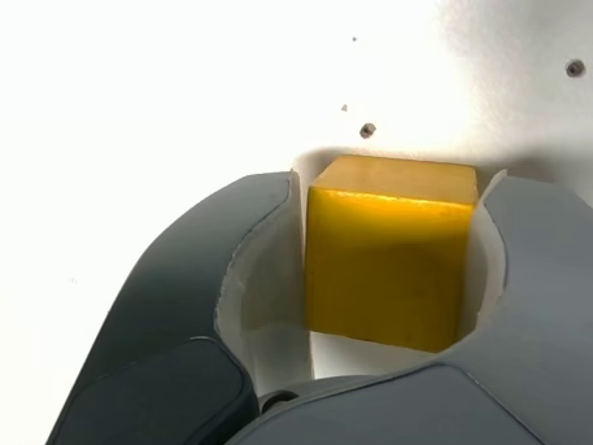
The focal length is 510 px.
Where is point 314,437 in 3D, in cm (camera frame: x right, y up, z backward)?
(0.2, -2.5, -5.7)

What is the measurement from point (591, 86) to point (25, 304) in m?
0.23

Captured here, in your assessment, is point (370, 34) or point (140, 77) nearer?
point (370, 34)

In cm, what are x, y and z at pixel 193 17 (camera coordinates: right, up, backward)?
(-3.2, 6.3, -15.7)

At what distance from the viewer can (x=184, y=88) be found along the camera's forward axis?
6.51 inches

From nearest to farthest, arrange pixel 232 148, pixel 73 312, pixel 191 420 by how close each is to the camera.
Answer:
pixel 191 420
pixel 232 148
pixel 73 312

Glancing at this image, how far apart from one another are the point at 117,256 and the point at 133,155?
4.2 cm

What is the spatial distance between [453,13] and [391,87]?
0.03 meters

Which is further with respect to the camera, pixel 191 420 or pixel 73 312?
pixel 73 312

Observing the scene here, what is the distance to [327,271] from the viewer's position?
0.408 ft

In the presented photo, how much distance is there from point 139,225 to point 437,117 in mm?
112

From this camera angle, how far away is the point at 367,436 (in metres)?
0.06

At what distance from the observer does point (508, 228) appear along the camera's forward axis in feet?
0.29

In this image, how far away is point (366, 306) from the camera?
12.4 cm

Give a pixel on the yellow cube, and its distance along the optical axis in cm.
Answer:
(388, 251), 11.8 cm

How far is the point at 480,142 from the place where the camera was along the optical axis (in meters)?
0.14

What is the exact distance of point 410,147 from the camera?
0.15 m

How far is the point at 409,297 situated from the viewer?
0.12 metres
